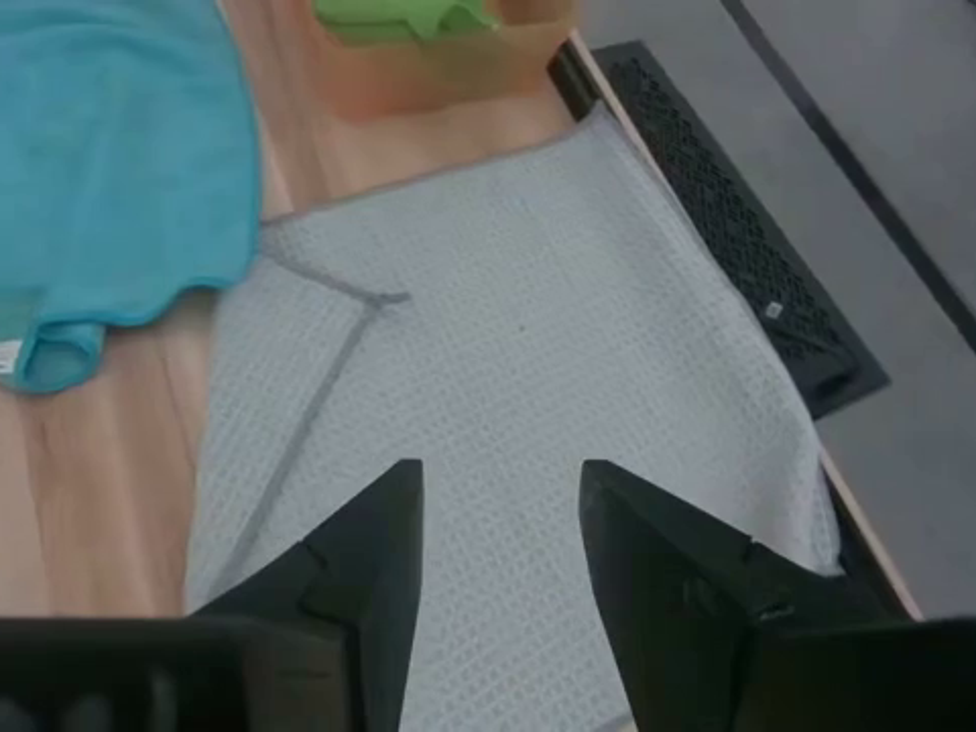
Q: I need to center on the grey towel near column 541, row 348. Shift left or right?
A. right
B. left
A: A
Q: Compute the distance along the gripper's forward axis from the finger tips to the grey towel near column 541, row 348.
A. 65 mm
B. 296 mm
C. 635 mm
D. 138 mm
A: B
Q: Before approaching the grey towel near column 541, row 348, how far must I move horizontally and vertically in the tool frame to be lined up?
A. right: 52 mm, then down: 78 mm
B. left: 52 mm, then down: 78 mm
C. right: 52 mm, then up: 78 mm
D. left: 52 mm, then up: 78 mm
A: A
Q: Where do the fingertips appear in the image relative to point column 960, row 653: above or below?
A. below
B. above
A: B
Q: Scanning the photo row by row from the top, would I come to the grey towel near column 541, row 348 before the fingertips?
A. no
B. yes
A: B
